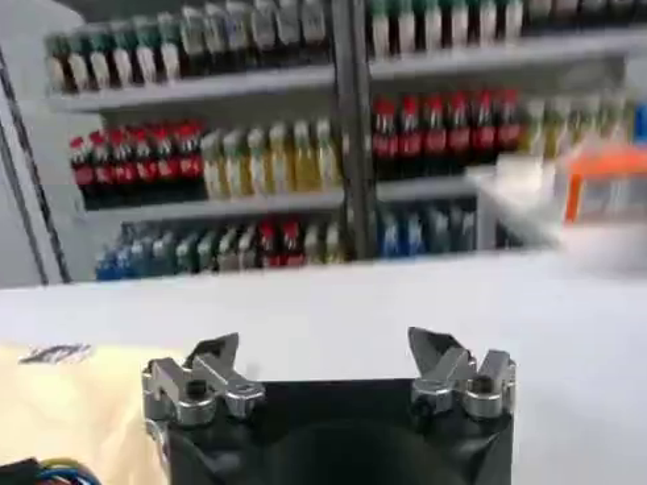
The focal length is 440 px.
Operator: At what distance from the camera does pixel (468,189) appear?
[1] 4.2 ft
[2] 8.6 ft
Robot: 1
Operator: What's the difference between how far pixel (146,49) is and how far pixel (604,461) is from the camera?
[1] 3.3 ft
[2] 2.2 ft
Robot: 1
Operator: Find the distance between pixel (468,189) and pixel (146,49).
[1] 3.4 ft
[2] 5.9 ft
Robot: 1
Operator: Give the depth of pixel (277,286) relative to the camera.
[1] 19.9 ft
[2] 4.2 ft
[3] 1.9 ft
[4] 9.1 ft
Robot: 3
